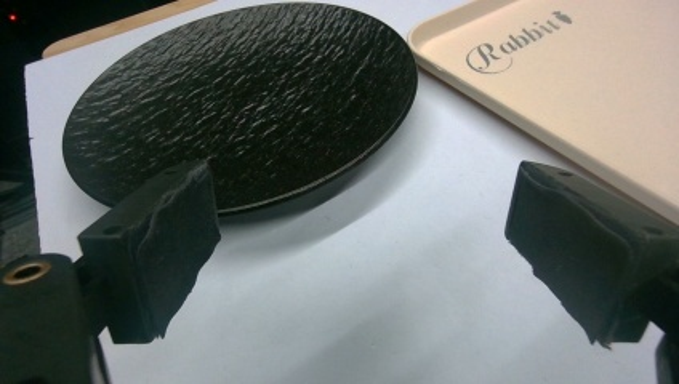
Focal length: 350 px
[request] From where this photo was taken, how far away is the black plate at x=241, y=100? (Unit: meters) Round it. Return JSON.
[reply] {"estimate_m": 0.21}
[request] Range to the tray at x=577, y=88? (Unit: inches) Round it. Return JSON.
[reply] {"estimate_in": 8}
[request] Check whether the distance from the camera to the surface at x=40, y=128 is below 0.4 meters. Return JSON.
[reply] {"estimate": true}
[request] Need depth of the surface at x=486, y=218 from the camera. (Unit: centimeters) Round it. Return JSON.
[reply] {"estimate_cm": 15}
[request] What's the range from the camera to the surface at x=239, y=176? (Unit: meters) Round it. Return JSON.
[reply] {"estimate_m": 0.16}
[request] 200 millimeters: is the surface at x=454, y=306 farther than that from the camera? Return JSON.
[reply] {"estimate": false}
